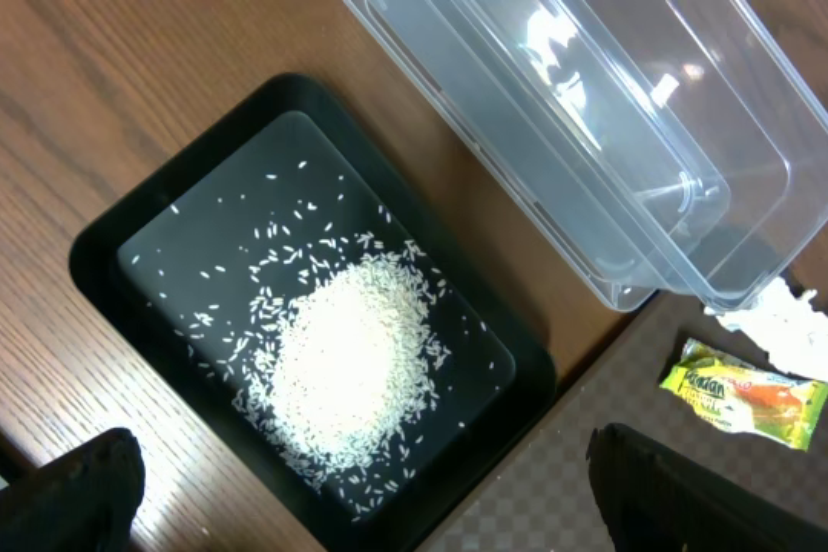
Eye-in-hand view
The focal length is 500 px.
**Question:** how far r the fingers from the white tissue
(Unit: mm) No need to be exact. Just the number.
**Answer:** 448

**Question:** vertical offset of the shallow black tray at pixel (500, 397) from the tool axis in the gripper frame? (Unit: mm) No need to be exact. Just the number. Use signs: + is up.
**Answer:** -162

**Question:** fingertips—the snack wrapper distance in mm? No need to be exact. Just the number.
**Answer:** 418

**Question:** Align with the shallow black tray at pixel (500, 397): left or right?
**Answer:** right

